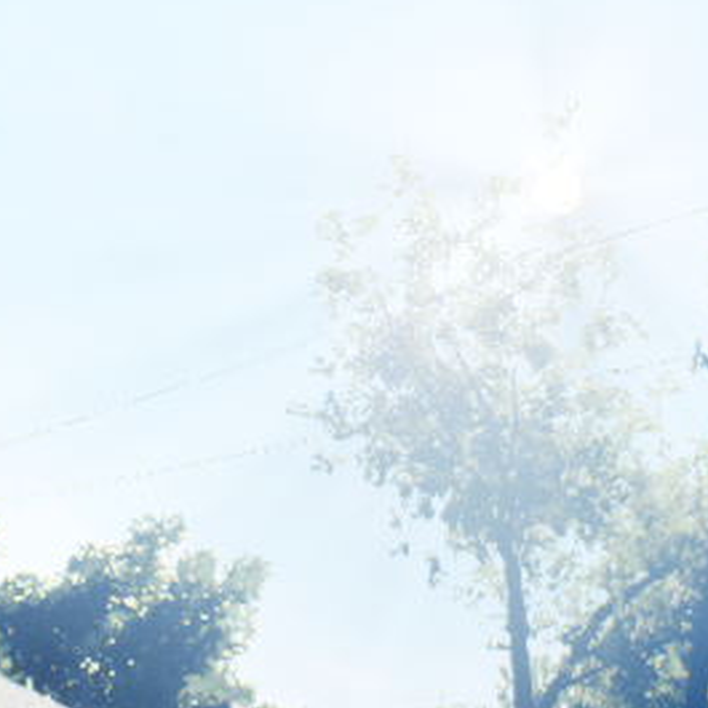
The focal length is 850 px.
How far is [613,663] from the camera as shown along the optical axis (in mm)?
18456

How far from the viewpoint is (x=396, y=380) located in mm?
24445

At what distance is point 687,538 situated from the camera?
2051cm

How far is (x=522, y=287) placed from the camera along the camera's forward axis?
64.9 ft

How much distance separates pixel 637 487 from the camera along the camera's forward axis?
69.9 ft
